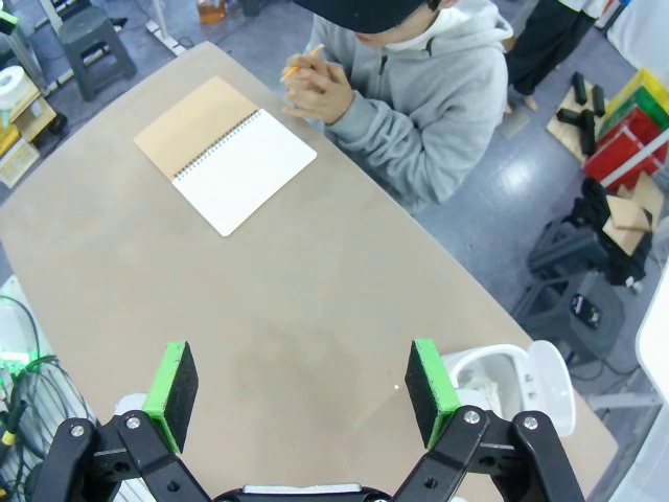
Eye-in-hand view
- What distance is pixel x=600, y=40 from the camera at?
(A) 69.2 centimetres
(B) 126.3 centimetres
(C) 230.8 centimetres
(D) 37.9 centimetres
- C
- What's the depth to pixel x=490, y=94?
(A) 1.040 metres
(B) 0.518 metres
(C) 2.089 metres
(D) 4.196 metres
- B
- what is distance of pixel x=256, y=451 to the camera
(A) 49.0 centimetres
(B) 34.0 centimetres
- A
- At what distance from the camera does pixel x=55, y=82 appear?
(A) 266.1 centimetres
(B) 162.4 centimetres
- B
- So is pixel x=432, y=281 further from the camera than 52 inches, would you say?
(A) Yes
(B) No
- B
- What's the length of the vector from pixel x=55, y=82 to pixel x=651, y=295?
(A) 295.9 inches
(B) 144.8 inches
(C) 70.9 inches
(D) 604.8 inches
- B
